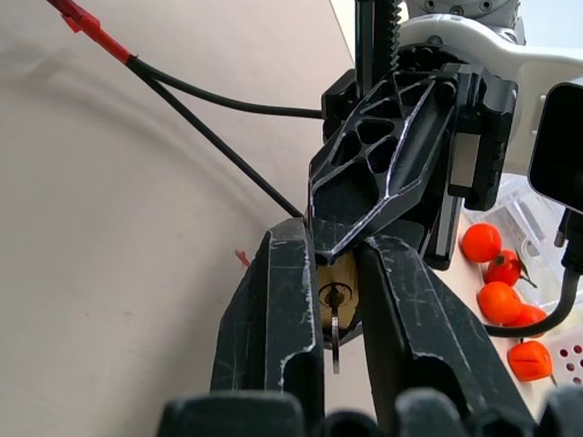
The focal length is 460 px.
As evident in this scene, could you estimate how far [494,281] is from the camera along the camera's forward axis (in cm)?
46.8

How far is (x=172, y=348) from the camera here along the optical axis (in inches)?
7.71

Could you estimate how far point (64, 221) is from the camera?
0.187 m

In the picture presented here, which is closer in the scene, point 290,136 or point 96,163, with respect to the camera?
point 96,163

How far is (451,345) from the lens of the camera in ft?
0.211

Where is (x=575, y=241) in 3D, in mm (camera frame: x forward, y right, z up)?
(166, 105, -8)

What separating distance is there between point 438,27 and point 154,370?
170mm

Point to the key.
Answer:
(336,350)

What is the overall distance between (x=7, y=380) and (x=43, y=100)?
0.407 ft

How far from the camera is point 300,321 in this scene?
0.216 ft

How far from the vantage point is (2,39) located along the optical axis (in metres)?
0.208

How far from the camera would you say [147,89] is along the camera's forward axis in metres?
0.255

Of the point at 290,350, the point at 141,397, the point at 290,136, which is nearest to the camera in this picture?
the point at 290,350

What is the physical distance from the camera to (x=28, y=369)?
0.512ft

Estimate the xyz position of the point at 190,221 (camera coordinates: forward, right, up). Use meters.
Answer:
(0.235, -0.052, -0.001)

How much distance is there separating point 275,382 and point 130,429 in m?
0.138

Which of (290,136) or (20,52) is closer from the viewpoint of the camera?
(20,52)

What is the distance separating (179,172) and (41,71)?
0.263 ft
